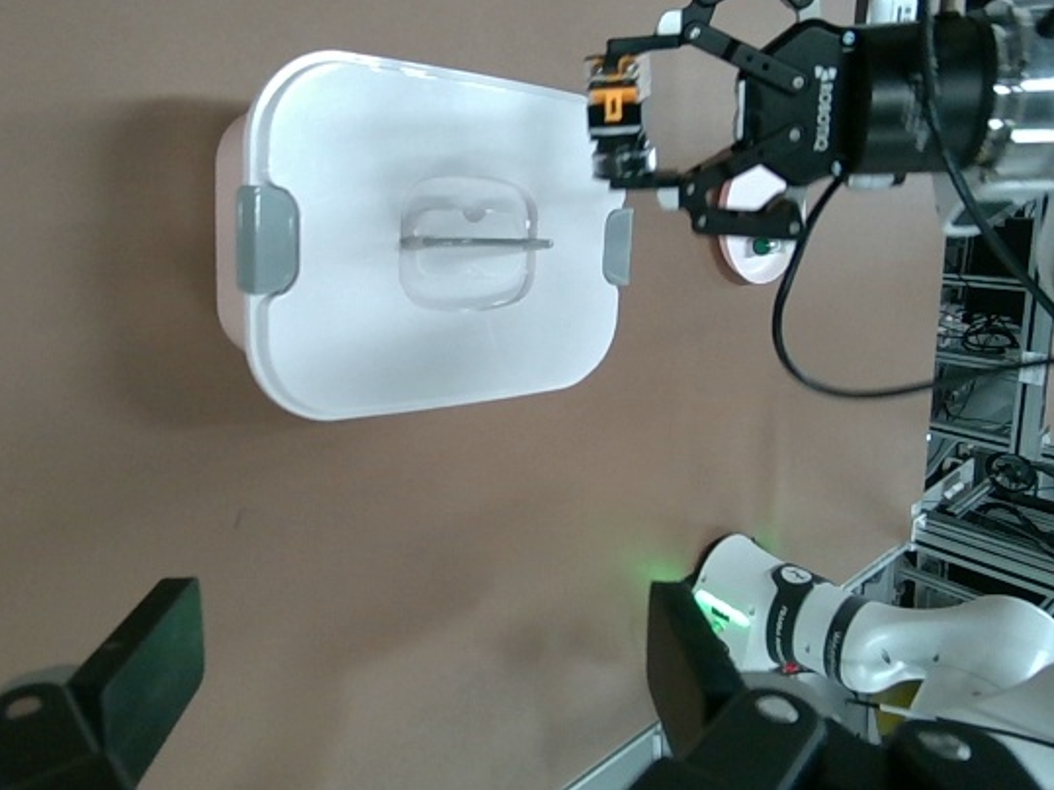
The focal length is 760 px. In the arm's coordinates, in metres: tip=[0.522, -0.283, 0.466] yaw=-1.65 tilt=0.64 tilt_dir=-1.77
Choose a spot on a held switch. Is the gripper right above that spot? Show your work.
Held switch: at (620, 114)
Spot straight below the gripper: (63, 349)
Gap right in the image ~ 0.239 m
Gap up in the image ~ 0.140 m
Image right, in the arm's axes = (cos(yaw), sin(yaw)) = (cos(-1.65), sin(-1.65)) = (-0.079, -0.997)
Image up, in the arm's axes = (-sin(yaw), cos(yaw)) = (0.997, -0.079)
Move = gap right * image right + gap up * image up = 0.239 * (-0.079, -0.997) + 0.140 * (0.997, -0.079) = (0.121, -0.249) m
Goal = tip + move = (0.522, -0.283) + (0.121, -0.249) = (0.643, -0.532) m
Length of the move = sqrt(0.121**2 + (-0.249)**2) = 0.277 m
Lined up (within 0.02 m)? 0.277 >= 0.02, so no
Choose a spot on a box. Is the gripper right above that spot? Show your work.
Box: at (407, 155)
Spot straight below the gripper: (63, 349)
Gap right in the image ~ 0.196 m
Gap up in the image ~ 0.128 m
Image right, in the arm's axes = (cos(yaw), sin(yaw)) = (cos(-1.65), sin(-1.65)) = (-0.079, -0.997)
Image up, in the arm's axes = (-sin(yaw), cos(yaw)) = (0.997, -0.079)
Move = gap right * image right + gap up * image up = 0.196 * (-0.079, -0.997) + 0.128 * (0.997, -0.079) = (0.112, -0.206) m
Goal = tip + move = (0.522, -0.283) + (0.112, -0.206) = (0.634, -0.489) m
Length of the move = sqrt(0.112**2 + (-0.206)**2) = 0.234 m
Lined up (within 0.02 m)? 0.234 >= 0.02, so no
